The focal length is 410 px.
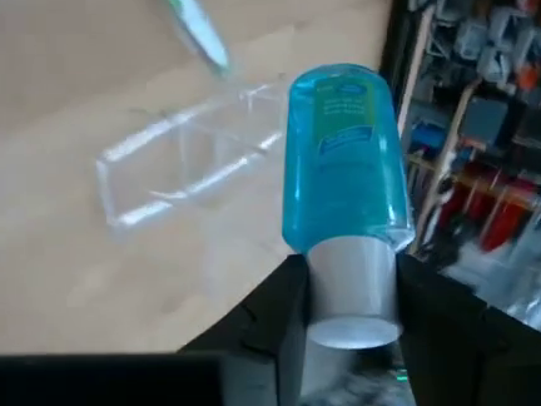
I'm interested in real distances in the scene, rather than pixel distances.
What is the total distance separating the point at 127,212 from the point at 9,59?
0.111m

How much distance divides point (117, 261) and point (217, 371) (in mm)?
252

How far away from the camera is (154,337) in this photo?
1.126 ft

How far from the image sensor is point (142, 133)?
241mm

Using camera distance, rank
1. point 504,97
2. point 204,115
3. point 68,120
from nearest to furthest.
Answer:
point 68,120
point 204,115
point 504,97

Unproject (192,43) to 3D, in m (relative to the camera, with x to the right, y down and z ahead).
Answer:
(-0.046, -0.095, 0.244)

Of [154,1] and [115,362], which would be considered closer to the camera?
[115,362]

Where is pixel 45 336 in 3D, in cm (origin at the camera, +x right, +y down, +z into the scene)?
(-12.8, 7.6, 24.3)

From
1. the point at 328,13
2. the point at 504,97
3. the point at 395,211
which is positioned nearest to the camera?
the point at 395,211

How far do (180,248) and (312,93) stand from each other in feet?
0.744

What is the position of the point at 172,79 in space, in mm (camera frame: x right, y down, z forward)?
(-57, -73, 244)

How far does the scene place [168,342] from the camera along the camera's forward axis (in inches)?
14.41

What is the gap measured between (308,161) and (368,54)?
1.437ft

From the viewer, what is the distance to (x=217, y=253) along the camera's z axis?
1.234 feet

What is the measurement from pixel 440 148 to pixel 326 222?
228.5cm

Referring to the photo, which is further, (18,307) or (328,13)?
(328,13)

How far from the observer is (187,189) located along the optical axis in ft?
0.985

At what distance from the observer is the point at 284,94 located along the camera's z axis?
0.364m

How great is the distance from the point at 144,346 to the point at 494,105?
2.079m

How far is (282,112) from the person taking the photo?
14.67 inches

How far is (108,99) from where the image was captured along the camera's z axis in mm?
213

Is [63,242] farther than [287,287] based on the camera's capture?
Yes

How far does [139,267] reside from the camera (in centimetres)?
28.9
